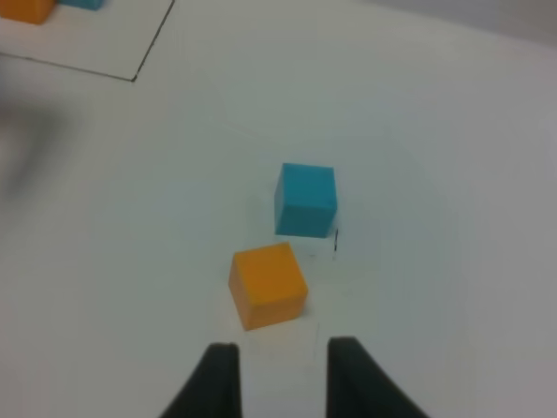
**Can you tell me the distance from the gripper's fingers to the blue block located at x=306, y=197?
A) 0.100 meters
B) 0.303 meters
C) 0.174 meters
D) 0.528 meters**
B

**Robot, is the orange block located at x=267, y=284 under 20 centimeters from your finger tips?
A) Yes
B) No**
B

